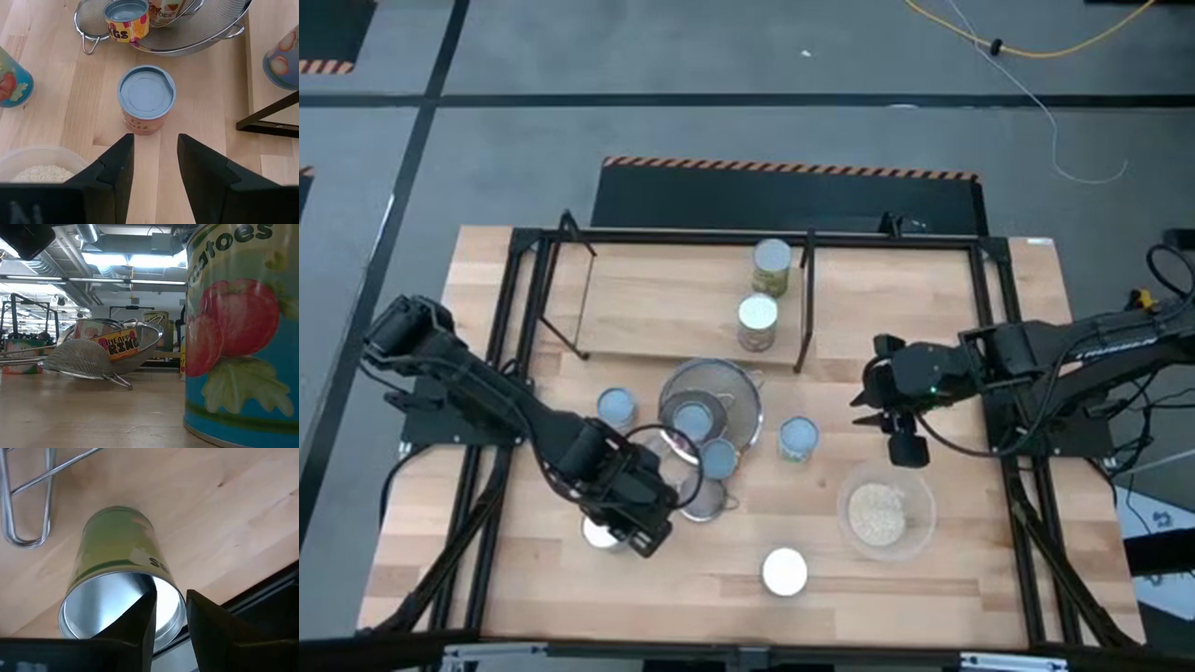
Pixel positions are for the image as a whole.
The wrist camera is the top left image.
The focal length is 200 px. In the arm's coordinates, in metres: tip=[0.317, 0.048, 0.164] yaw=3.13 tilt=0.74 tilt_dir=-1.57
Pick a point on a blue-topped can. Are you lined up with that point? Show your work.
Blue-topped can: at (147, 99)
Where the gripper would land if lowered straight down: (148, 174)
Offset right in the picture ~ -0.004 m
Offset up in the picture ~ 0.072 m
Picture right, in the arm's axes = (cos(yaw), sin(yaw)) = (cos(3.13), sin(3.13)) = (-1.000, 0.012)
Picture up, in the arm's axes = (-sin(yaw), cos(yaw)) = (-0.012, -1.000)
Move = offset right * picture right + offset up * picture up = -0.004 * (-1.000, 0.012) + 0.072 * (-0.012, -1.000) = (0.003, -0.072) m
Target = tip + move = (0.317, 0.048) + (0.003, -0.072) = (0.320, -0.024) m
Length of the move = sqrt(0.003**2 + (-0.072)**2) = 0.072 m
Lined up (within 0.02 m)? 0.072 >= 0.02, so no
